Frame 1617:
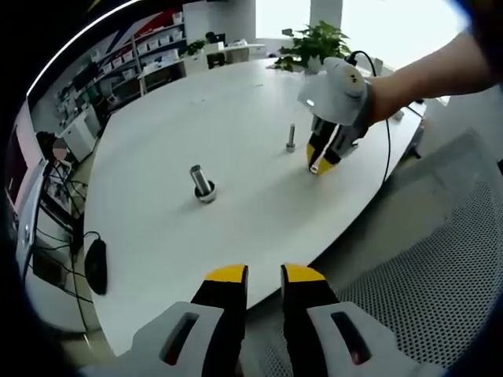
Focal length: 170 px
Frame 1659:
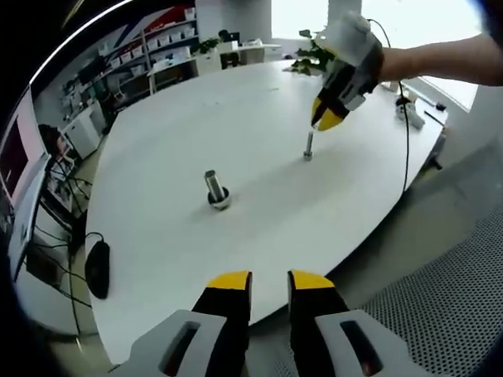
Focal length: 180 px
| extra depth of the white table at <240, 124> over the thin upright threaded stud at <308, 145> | 0.126 metres |
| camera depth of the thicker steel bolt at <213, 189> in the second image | 0.254 metres |
